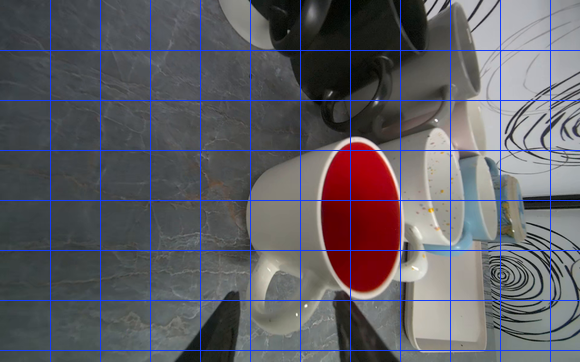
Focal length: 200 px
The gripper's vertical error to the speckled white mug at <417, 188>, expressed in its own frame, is 2.0cm up.
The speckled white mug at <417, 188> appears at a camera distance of 14.6cm.
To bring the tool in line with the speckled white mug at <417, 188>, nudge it right.
